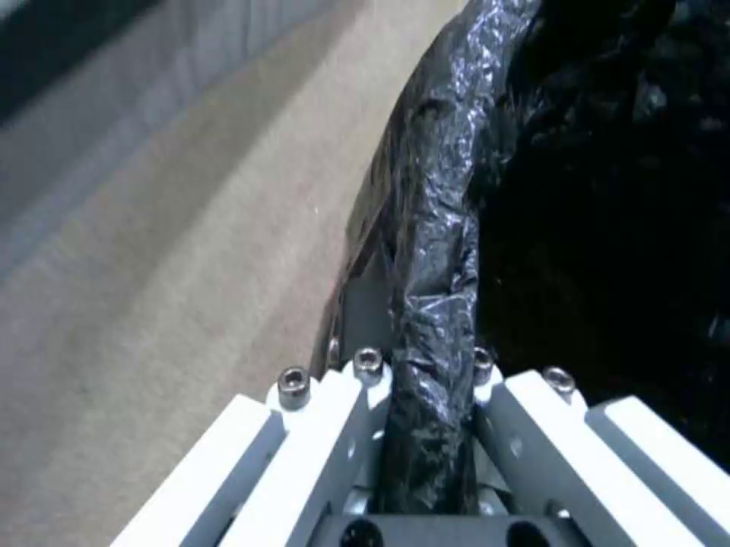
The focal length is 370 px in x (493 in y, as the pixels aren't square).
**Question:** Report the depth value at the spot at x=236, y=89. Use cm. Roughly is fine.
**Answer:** 59

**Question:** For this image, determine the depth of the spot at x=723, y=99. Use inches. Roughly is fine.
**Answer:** 6

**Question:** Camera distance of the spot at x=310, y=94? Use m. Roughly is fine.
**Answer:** 0.63

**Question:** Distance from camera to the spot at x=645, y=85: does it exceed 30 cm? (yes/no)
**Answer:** no

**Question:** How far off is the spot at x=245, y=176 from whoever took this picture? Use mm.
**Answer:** 539

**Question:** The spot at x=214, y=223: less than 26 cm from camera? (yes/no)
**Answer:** no

